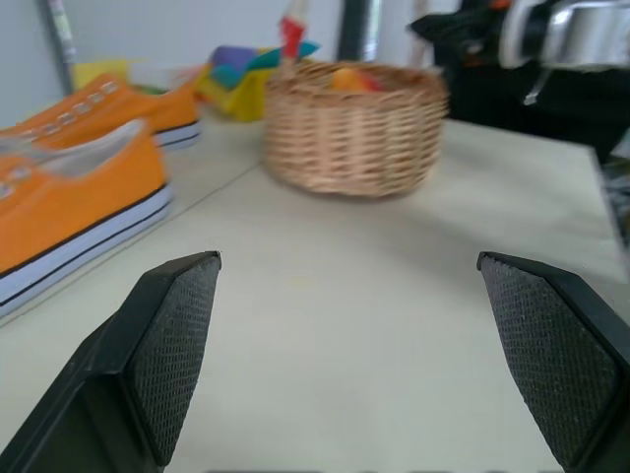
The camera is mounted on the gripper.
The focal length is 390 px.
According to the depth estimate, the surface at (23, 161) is 27.0 centimeters from the camera.
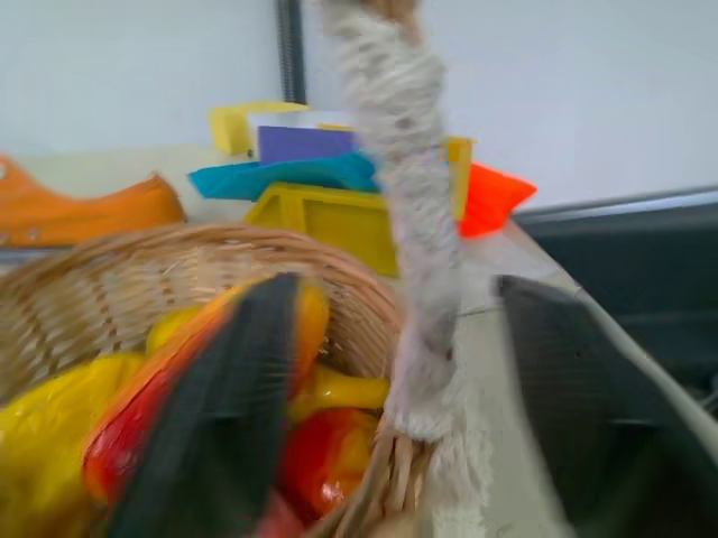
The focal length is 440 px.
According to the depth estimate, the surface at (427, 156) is 9.1 centimeters from the camera.
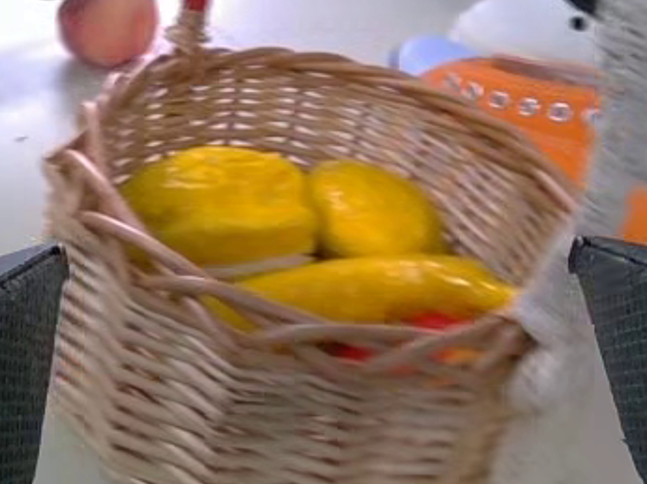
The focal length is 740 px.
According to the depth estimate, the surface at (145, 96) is 29.3 centimeters from the camera.
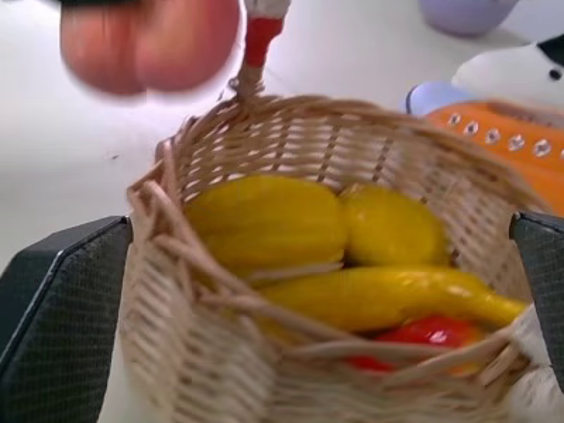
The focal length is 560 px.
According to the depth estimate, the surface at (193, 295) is 18.2 centimeters from the camera.
